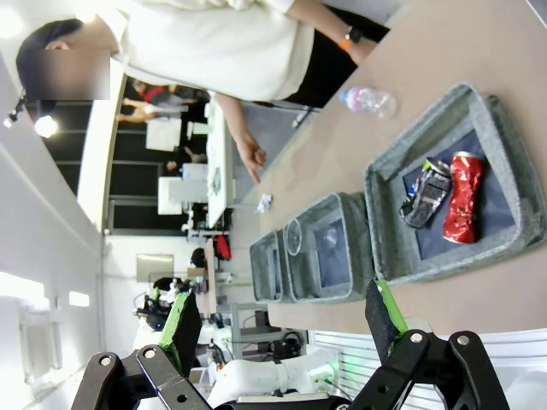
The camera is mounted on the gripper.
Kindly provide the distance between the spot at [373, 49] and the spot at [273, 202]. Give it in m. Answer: Around 0.675 meters.
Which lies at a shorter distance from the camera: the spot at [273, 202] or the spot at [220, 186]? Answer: The spot at [273, 202] is the nearer one.
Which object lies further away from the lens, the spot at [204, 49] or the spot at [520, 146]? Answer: I think the spot at [204, 49].
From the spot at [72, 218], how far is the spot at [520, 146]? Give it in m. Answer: Looks like 4.665 meters.
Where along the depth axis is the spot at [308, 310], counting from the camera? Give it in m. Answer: Depth: 0.903 meters.
